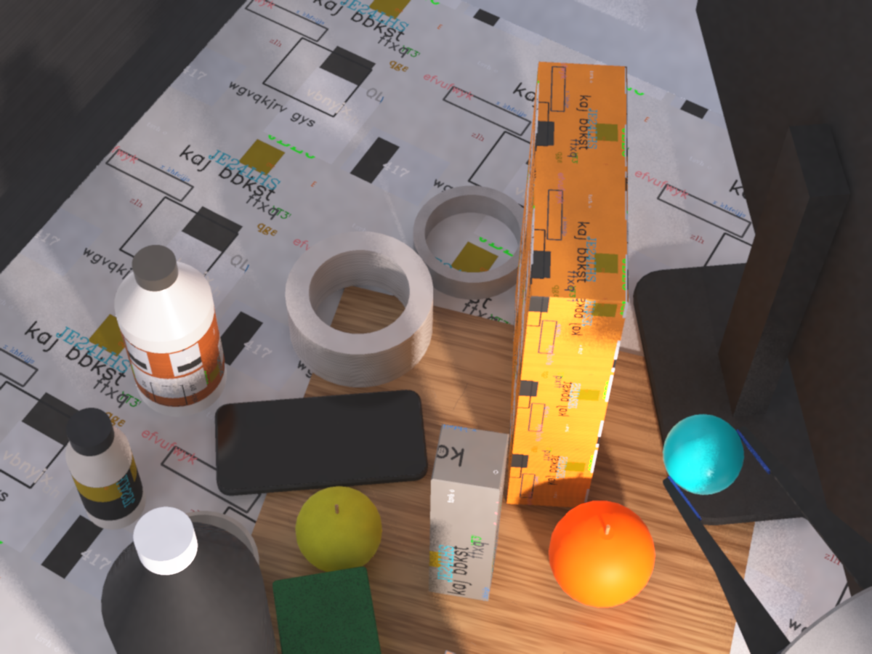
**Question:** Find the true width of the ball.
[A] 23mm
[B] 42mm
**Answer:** B

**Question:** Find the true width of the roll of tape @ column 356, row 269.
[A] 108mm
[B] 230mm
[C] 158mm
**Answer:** A

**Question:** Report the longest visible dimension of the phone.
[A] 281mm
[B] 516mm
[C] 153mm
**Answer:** C

